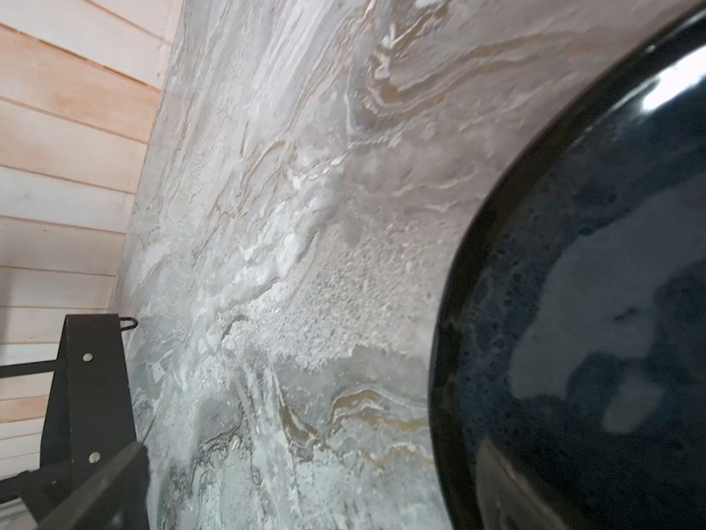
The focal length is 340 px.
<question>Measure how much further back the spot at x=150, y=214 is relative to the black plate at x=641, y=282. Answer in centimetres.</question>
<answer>27.4 centimeters</answer>
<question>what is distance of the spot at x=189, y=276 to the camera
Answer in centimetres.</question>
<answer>28.1 centimeters</answer>
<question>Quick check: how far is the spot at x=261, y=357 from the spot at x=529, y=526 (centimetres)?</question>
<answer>15.1 centimeters</answer>
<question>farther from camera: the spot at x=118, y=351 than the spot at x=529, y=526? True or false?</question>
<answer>true</answer>
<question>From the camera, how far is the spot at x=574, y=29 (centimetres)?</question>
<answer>10.5 centimeters</answer>
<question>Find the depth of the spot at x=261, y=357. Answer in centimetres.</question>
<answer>20.0 centimeters</answer>
